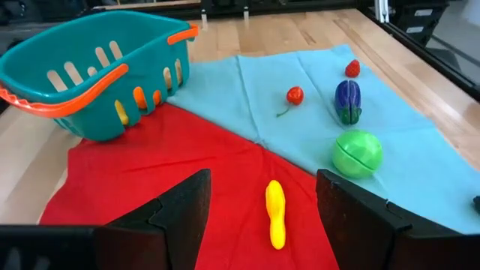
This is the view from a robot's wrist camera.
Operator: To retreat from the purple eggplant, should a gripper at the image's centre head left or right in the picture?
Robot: left
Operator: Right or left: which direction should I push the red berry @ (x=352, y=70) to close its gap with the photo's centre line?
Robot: left
